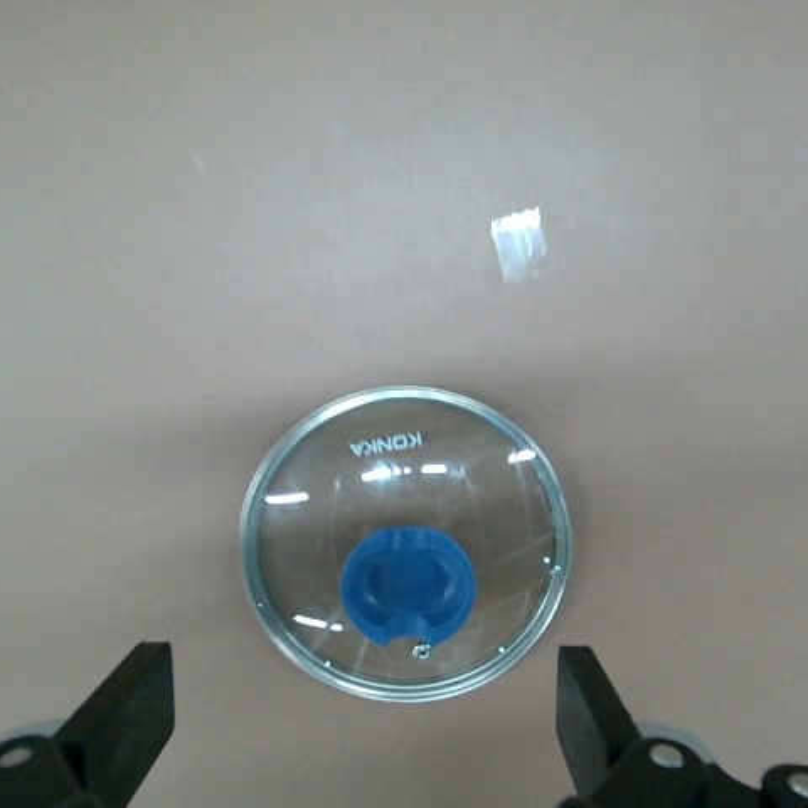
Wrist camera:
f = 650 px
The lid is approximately 0.17 meters in width.
